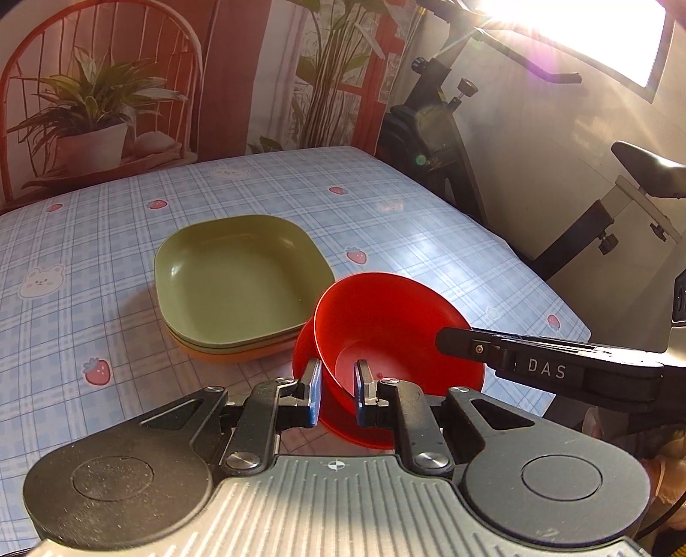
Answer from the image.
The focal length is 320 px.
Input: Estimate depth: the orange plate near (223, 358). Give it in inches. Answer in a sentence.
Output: Measured from the camera, the orange plate near (223, 358) is 8.6 in away.
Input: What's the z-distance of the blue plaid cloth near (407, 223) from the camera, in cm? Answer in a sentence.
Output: Relative to the camera, the blue plaid cloth near (407, 223) sits at a depth of 45.5 cm.
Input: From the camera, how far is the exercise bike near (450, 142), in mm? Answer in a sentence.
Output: The camera is separated from the exercise bike near (450, 142) by 764 mm.
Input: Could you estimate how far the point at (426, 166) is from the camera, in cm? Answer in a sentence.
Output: The point at (426, 166) is at a depth of 83.0 cm.
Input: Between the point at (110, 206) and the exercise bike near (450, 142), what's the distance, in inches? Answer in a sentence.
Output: Between the point at (110, 206) and the exercise bike near (450, 142), the distance is 31.4 in.
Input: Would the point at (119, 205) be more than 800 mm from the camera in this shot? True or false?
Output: False
